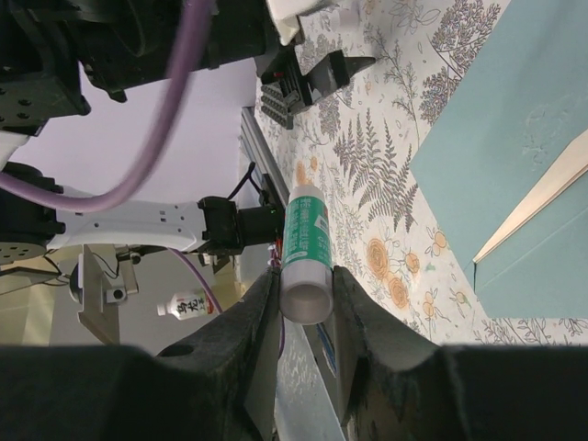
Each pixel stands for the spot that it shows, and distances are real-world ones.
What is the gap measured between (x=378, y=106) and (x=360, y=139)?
45 mm

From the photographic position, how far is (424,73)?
0.281m

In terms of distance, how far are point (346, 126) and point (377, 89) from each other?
2.61 inches

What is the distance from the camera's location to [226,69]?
78.6 cm

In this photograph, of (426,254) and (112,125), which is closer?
(426,254)

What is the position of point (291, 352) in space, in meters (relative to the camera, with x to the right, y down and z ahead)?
(-0.004, 0.237, 0.711)

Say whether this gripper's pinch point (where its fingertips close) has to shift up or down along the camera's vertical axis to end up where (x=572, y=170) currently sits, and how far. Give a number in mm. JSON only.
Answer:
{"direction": "up", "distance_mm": 44}

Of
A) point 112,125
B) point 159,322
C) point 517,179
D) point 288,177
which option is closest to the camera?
point 517,179

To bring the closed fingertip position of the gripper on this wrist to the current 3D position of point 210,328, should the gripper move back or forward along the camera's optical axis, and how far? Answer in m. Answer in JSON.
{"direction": "back", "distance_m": 0.061}

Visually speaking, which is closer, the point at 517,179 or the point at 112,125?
the point at 517,179

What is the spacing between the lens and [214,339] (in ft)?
0.263

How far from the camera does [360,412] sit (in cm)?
7.3

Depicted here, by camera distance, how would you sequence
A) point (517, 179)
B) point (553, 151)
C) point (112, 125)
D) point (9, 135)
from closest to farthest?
point (553, 151) < point (517, 179) < point (9, 135) < point (112, 125)

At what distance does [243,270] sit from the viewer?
1089mm

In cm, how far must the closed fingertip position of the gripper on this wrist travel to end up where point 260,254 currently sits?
71.9

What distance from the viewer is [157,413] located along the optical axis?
4.1 centimetres

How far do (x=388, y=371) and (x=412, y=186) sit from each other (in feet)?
0.920

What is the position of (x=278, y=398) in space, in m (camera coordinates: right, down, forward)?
(-0.033, 0.389, 0.865)

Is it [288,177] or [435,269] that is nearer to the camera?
[435,269]

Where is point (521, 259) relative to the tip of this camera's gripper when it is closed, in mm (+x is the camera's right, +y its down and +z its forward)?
(123, 2, 69)

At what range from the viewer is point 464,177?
0.253 meters

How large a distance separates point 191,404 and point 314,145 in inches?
18.10

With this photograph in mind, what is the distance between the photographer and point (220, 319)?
0.094 m

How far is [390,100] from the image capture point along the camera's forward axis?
326 mm

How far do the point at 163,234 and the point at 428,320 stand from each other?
37.0 centimetres

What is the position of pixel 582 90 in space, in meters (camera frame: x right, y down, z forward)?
(0.132, -0.060, 0.176)

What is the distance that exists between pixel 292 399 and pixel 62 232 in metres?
0.518
